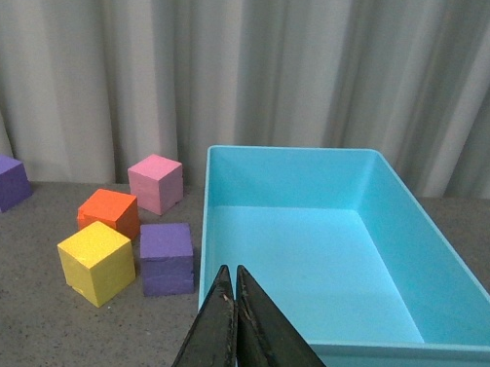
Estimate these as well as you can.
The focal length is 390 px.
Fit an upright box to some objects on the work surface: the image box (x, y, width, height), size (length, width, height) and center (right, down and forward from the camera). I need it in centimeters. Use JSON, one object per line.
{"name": "yellow cube", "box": [57, 221, 78, 87], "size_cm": [6.0, 5.8, 6.8], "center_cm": [-16.7, 9.8, 42.7]}
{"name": "purple cube", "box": [140, 223, 54, 73], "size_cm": [5.7, 5.6, 6.5], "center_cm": [-9.0, 9.3, 44.8]}

